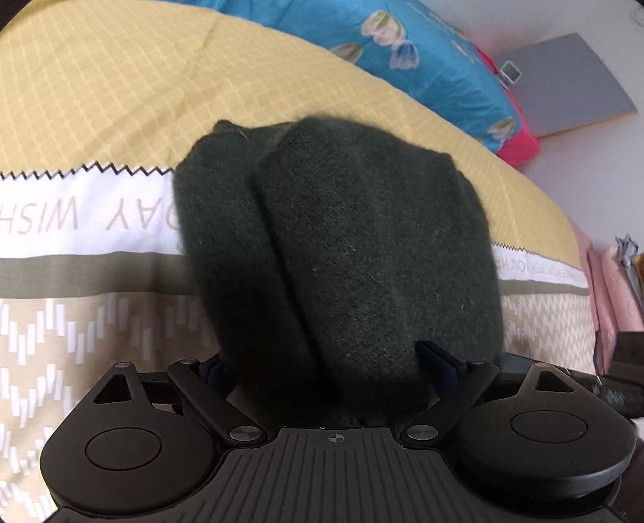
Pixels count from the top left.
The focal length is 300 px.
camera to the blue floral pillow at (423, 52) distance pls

About 61.6 cm.

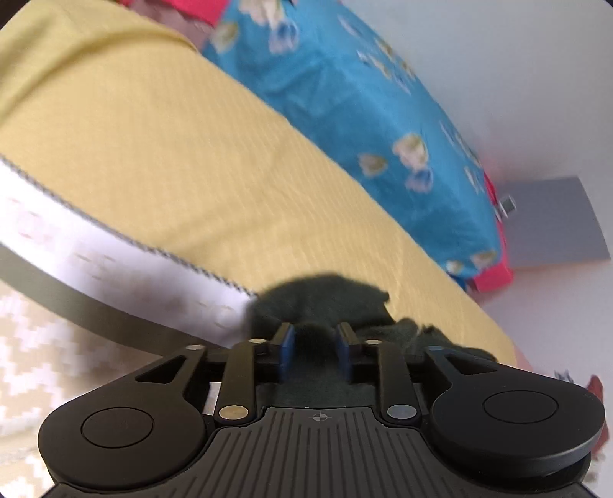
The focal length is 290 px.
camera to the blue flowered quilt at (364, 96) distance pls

About 63.2 cm.

